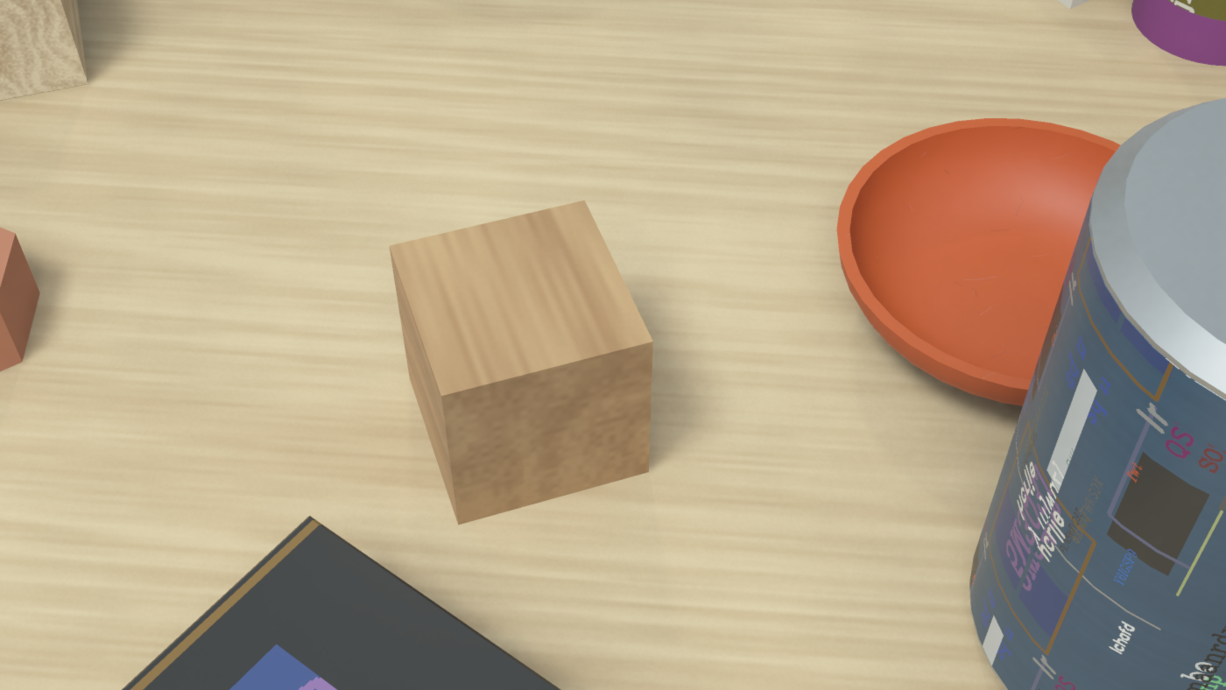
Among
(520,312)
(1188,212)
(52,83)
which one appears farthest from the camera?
(52,83)

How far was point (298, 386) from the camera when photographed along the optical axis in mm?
343

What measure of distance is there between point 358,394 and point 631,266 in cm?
7.5

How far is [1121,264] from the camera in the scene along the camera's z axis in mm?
218

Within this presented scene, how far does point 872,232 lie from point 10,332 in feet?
0.663

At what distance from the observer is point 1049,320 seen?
352mm

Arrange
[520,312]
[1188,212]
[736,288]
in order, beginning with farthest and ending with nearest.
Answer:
[736,288], [520,312], [1188,212]

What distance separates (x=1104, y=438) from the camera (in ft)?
0.754

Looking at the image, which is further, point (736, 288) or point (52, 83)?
point (52, 83)

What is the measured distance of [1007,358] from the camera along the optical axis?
34.4 centimetres

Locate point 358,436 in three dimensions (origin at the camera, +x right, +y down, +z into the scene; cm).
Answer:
(-5.7, 2.0, 33.4)

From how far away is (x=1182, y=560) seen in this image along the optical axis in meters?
0.230

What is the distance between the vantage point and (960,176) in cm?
37.3

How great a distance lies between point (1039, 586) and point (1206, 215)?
0.246 ft

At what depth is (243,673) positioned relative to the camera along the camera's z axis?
263 mm

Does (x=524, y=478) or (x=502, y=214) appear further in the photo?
(x=502, y=214)

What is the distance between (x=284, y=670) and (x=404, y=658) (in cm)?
2.1

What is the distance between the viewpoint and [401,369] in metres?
0.347

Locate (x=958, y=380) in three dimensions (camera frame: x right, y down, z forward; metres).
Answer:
(0.074, 0.008, 0.320)

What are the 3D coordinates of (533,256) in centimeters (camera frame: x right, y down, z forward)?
(-1.6, -1.8, 31.1)

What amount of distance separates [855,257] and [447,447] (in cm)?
10.9

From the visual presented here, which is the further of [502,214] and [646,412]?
[502,214]

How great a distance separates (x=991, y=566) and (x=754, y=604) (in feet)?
0.162
